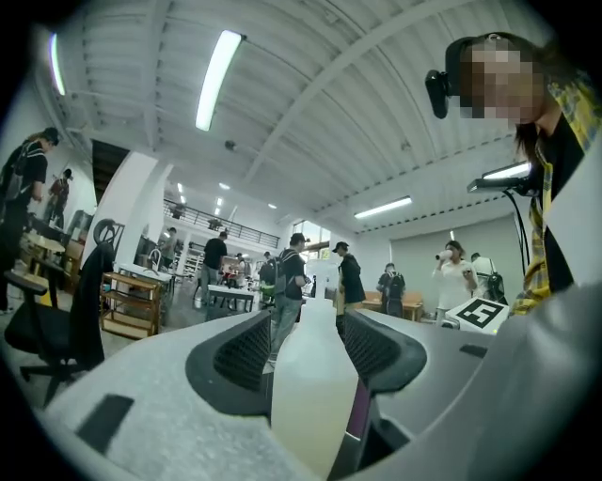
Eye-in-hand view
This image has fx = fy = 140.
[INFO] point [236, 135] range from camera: 1.68 m.
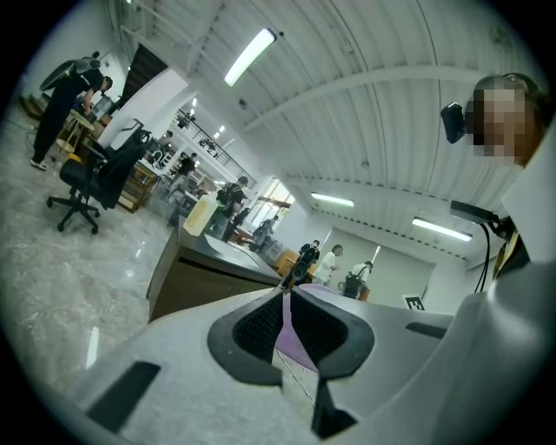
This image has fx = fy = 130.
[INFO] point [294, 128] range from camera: 2.15 m.
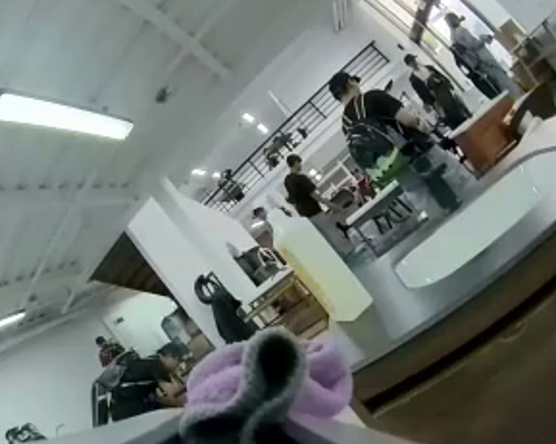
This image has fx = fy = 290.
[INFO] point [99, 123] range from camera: 1.92 m.
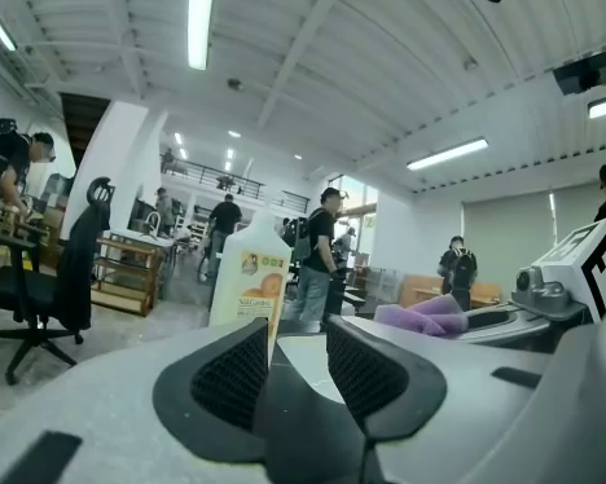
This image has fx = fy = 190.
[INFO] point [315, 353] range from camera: 0.40 m.
